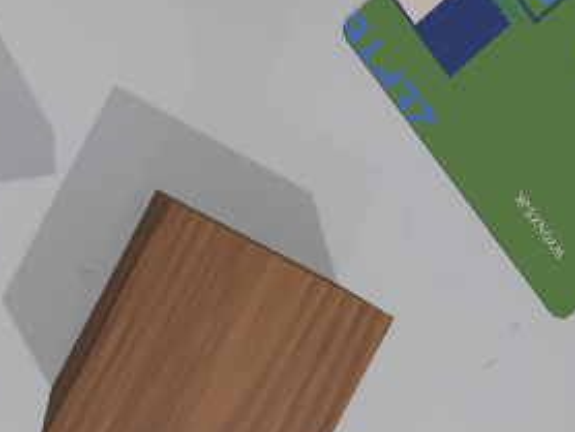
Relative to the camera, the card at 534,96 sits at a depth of 157 mm.
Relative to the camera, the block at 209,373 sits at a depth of 114 mm.
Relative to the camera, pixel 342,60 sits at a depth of 145 mm.
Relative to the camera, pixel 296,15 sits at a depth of 141 mm.
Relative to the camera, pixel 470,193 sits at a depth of 155 mm.
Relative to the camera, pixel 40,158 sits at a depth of 131 mm.
